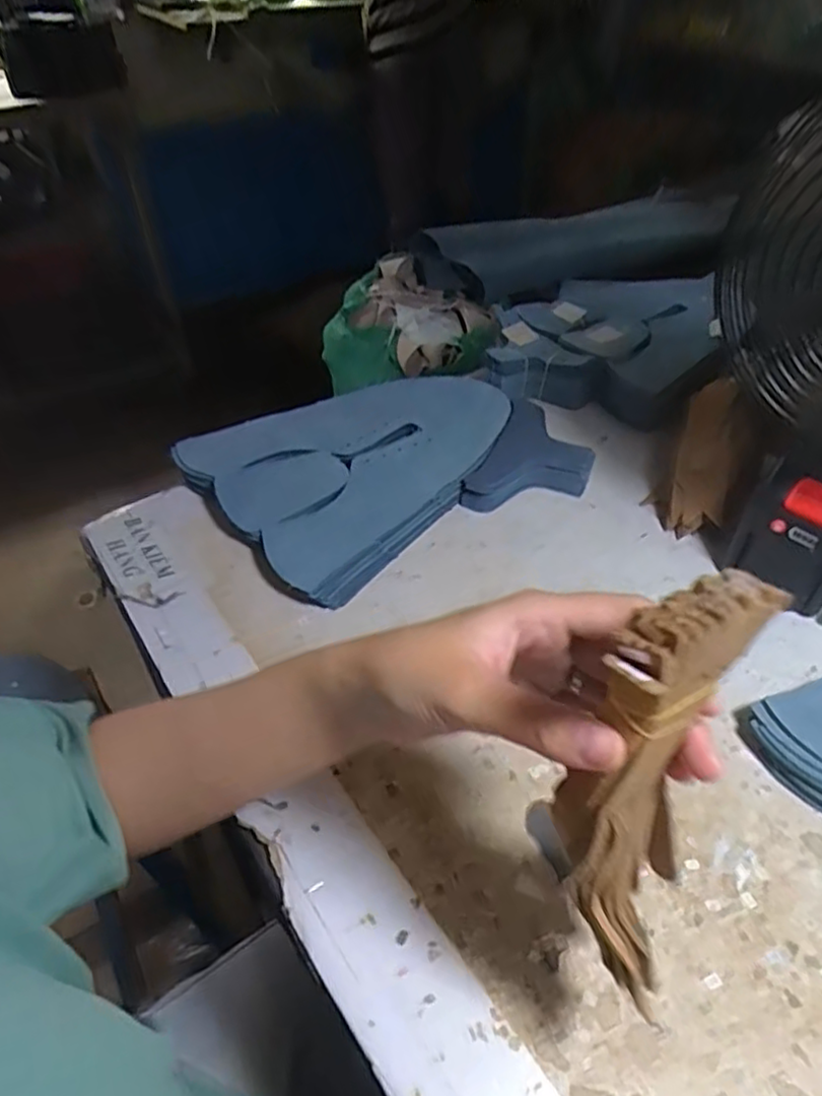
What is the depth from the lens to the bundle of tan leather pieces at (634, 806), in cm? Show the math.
Opposite edges: (752, 575), (616, 984)
Physical size across the view: about 14.6 cm
Apparent size = sqrt((752 - 616)^2 + (984 - 575)^2) = 431 px
Focal length: about 680 px
Depth = focal length * physical size / apparent size = 680 * 14.6 / 431 = 23.0 cm
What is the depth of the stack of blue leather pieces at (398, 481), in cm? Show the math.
Opposite edges: (251, 547), (591, 450)
Physical size across the view: about 31.4 cm
Apparent size = sqrt((591 - 251)^2 + (547 - 450)^2) = 354 px
Depth = focal length * physical size / apparent size = 680 * 31.4 / 354 = 60.3 cm
